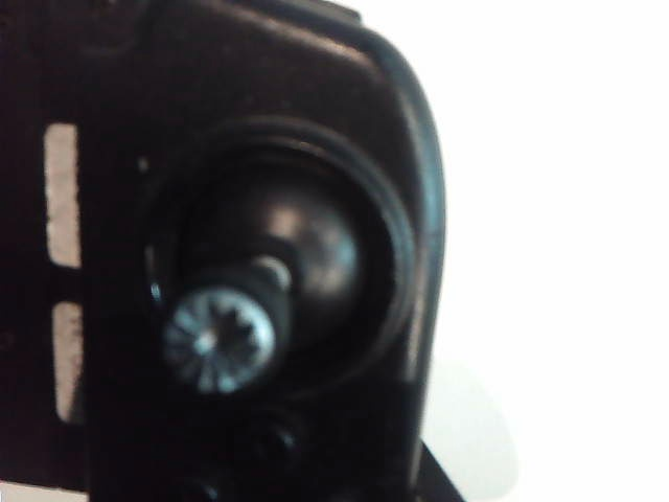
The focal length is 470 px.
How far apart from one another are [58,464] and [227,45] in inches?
2.79

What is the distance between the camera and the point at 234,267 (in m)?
0.05

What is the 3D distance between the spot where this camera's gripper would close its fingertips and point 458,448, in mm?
40

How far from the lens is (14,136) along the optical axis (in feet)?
0.21

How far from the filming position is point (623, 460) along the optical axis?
107mm

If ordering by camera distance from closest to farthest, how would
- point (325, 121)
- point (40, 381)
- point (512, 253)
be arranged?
point (325, 121)
point (40, 381)
point (512, 253)

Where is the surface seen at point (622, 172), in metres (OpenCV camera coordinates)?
(0.052, -0.014, 0.088)

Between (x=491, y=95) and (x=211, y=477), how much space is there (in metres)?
0.08

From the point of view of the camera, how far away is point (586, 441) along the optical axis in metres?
0.11

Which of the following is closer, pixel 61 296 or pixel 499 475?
pixel 61 296

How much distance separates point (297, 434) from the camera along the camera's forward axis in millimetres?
60

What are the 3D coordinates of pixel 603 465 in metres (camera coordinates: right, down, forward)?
(0.060, 0.049, 0.108)

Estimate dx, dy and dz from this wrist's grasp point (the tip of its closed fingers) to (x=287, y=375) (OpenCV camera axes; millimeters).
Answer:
(2, -22, -37)

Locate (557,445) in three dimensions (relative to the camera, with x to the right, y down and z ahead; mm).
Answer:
(49, 44, 108)

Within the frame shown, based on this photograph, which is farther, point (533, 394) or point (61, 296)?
point (533, 394)

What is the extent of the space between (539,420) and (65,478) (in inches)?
3.69

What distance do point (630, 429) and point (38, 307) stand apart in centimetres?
11.8

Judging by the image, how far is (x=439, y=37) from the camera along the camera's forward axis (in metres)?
0.09

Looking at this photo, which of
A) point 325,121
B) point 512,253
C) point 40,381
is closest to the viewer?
point 325,121

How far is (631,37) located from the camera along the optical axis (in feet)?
0.27

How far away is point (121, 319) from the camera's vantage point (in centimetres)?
6.1

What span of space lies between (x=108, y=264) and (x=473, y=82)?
67 millimetres

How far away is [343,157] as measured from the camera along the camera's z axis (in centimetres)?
5.2

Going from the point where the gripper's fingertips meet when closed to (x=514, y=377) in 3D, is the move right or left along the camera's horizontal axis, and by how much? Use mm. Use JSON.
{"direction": "right", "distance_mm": 47}

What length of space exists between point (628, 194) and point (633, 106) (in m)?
0.02

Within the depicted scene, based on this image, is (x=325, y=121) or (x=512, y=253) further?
(x=512, y=253)
